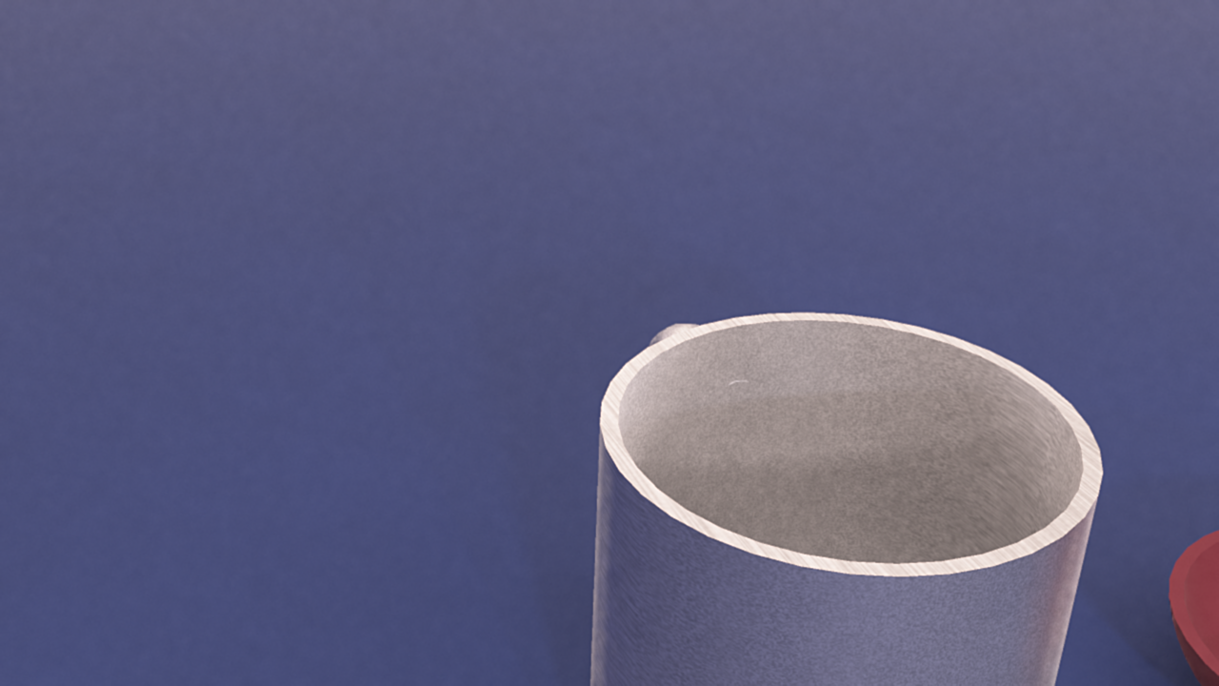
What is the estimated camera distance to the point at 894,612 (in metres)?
0.214

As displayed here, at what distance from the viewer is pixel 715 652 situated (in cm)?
22.7

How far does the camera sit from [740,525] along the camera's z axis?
0.302 m

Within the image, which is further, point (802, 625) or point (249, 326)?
point (249, 326)

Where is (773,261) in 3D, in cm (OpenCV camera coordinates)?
(5.6, -2.8, 50.6)

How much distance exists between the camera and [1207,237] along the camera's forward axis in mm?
537

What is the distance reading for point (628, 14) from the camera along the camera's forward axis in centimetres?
77.0

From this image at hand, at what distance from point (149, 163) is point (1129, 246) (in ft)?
1.202

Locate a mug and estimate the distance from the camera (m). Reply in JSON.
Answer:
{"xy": [841, 486], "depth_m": 0.299}

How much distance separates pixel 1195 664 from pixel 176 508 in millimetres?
237

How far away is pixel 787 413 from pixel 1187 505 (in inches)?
5.86

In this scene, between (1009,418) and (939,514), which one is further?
(939,514)

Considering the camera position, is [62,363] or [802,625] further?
[62,363]

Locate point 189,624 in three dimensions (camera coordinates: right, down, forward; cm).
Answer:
(-9.3, 6.2, 32.7)

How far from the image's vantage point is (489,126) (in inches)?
24.19

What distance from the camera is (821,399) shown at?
0.952 feet

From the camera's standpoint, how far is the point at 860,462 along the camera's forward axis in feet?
0.968

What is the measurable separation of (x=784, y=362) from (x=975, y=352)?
36 millimetres
